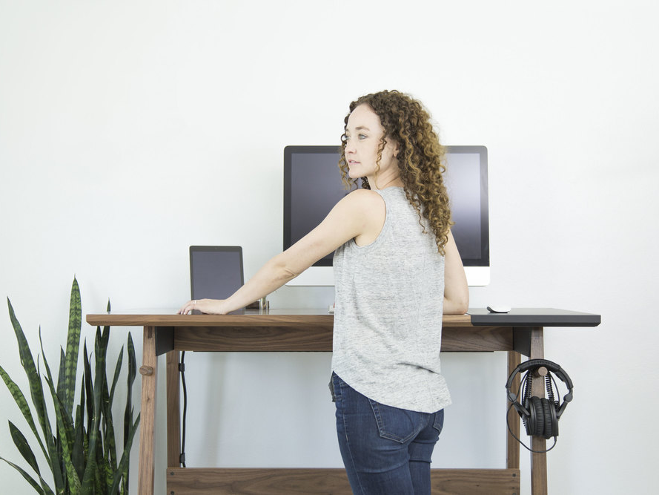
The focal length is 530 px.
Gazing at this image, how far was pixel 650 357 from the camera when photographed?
2212mm

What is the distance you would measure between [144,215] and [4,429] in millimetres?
1100

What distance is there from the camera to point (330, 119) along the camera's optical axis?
2.24m

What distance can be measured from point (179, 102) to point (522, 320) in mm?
1645

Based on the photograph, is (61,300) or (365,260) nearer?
(365,260)

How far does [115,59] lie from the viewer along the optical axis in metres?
2.30

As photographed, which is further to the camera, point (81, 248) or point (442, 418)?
point (81, 248)

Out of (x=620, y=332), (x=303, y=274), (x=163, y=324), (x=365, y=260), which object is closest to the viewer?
(x=365, y=260)

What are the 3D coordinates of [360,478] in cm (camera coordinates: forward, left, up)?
(104, -6, -45)

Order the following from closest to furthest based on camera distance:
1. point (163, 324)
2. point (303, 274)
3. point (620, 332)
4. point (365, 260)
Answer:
1. point (365, 260)
2. point (163, 324)
3. point (303, 274)
4. point (620, 332)

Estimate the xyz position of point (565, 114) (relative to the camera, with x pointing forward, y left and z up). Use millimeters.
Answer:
(2245, -1006, 564)

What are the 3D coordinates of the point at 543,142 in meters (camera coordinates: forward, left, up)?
(2.24, -0.91, 0.44)

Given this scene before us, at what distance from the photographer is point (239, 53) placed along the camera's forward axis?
228 cm

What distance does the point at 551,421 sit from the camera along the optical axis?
1.52m

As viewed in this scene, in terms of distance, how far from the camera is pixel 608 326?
87.6 inches

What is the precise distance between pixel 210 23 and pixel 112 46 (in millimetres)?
440

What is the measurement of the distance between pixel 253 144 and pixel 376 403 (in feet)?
4.91

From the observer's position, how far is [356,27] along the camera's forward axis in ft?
7.45

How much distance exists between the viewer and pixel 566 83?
2.26 m

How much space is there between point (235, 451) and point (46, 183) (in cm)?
140

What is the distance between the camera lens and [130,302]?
7.40ft

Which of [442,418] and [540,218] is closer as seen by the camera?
[442,418]

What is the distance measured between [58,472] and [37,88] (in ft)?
5.20
